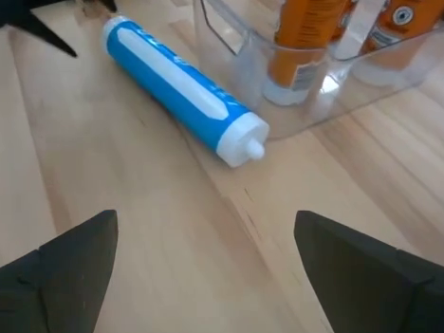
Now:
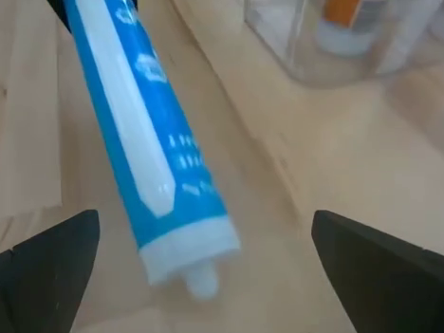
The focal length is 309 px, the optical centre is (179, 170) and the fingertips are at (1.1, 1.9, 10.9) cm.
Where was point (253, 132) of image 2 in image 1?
[222, 192]
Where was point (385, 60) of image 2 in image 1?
[321, 107]
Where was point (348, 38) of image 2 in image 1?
[291, 95]
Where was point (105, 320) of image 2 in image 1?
out of view
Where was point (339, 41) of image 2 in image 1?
[284, 97]
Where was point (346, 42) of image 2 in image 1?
[290, 98]
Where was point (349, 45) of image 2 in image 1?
[292, 100]
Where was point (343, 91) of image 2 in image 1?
[291, 142]
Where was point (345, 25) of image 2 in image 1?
[287, 85]
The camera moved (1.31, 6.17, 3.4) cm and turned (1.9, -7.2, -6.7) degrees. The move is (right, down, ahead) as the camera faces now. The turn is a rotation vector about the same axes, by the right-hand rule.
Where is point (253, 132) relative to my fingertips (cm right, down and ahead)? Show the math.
Same point in image 1: (222, 192)
Lens distortion: small
Corrected for the turn = (222, 192) rotated by (-1.9, 7.2, 6.7) degrees = (259, 210)
Parallax in y = 210 - 132 = 78 px
Pixels from centre = 210 - 170 = 40 px
Depth = (focal length * move down - pixels from centre * move ahead) / parallax = (309 * 6.17 - 40 * 3.4) / 78 = (1906.53 - 136) / 78 = 1770.53 / 78 = 22.7 cm
Right of the camera = (x - centre x) * depth / focal length = (253 - 179) * 22.7 / 309 = 5.4 cm
Down from the camera = (y - centre y) * depth / focal length = (132 - 170) * 22.7 / 309 = -2.8 cm
Offset = (right, down, depth) - fingertips = (5.4, -2.8, 22.7) - (1.1, 1.9, 10.9) = (4.3, -4.7, 11.8) cm
If I closed now, would that point be between the fingertips? no
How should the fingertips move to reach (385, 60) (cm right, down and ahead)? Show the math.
Same point in image 1: (321, 107)
Lens distortion: small
Corrected for the turn = (321, 107) rotated by (-1.9, 7.2, 6.7) degrees = (377, 134)
Parallax in y = 134 - 60 = 74 px
Pixels from centre = 134 - 170 = -36 px
Depth = (focal length * move down - pixels from centre * move ahead) / parallax = (309 * 6.17 - (-36) * 3.4) / 74 = (1906.53 - (-122.4)) / 74 = 2028.93 / 74 = 27.4 cm
Right of the camera ~ 18.5 cm
Down from the camera ~ -9.9 cm
Offset = (right, down, depth) - fingertips = (18.5, -9.9, 27.4) - (1.1, 1.9, 10.9) = (17.4, -11.8, 16.5) cm
If I closed now, would that point be between the fingertips? no
